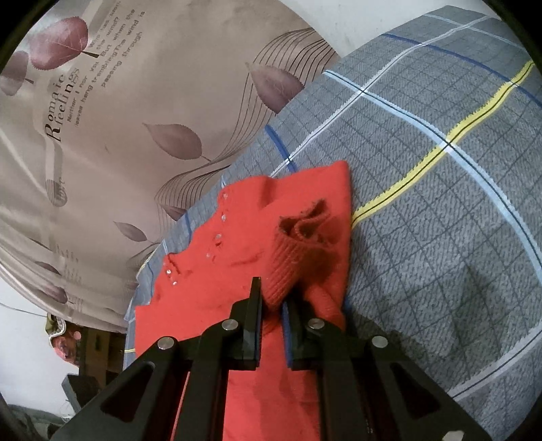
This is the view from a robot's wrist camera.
How far from the grey plaid bedsheet at x=439, y=203 is the red sweater at x=210, y=278?
About 7.9 in.
Quick one: how much further out is pixel x=273, y=111 than pixel x=412, y=352?
Approximately 7.5 in.
Of the red sweater at x=210, y=278 and the grey plaid bedsheet at x=439, y=203, which sits deeper in the scene?
It would be the red sweater.
Work out whether pixel x=274, y=86 or pixel x=300, y=158 is the more distant one.
My answer is pixel x=274, y=86.
Measure the straight-line distance from pixel x=412, y=352 to pixel x=90, y=227.
Around 22.8 in, point to point.
